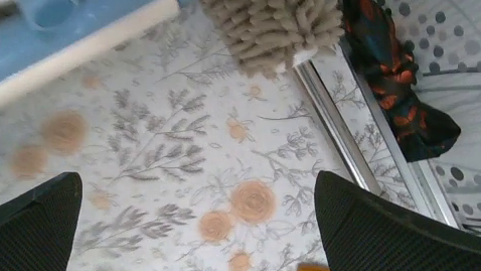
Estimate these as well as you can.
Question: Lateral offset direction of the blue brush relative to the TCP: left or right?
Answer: Left

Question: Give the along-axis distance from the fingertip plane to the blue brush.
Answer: Roughly 16.9 centimetres

